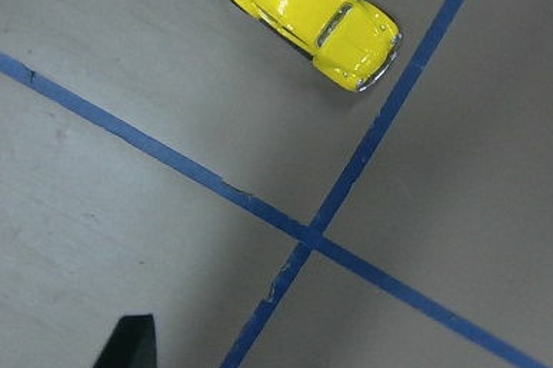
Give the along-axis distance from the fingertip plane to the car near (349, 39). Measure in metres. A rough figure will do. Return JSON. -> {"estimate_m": 0.21}
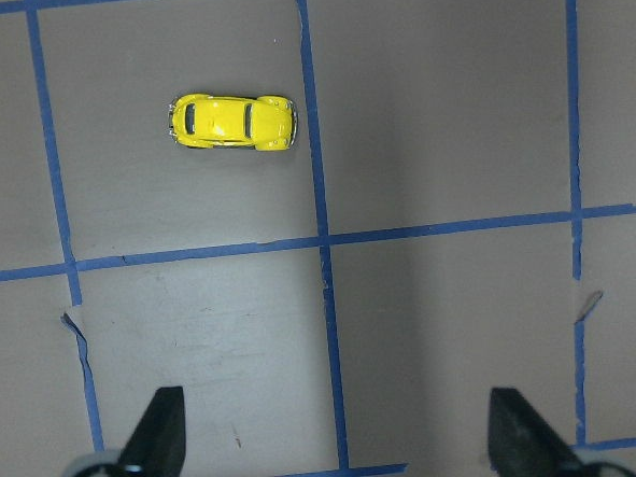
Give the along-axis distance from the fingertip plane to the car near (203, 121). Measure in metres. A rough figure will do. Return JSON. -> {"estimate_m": 0.29}
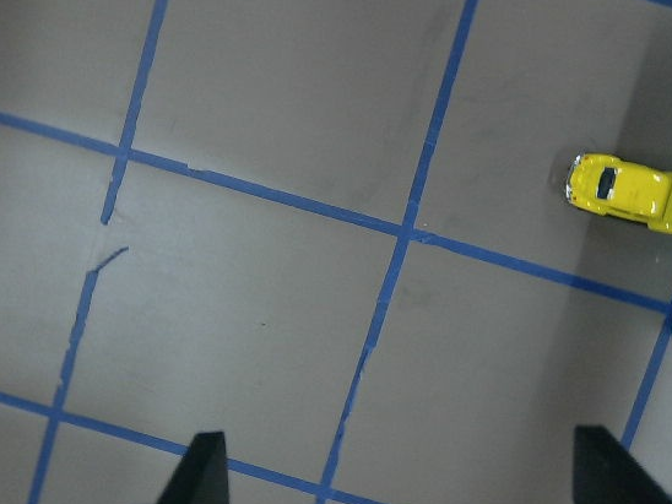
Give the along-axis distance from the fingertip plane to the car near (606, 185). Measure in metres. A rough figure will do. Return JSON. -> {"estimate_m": 0.30}
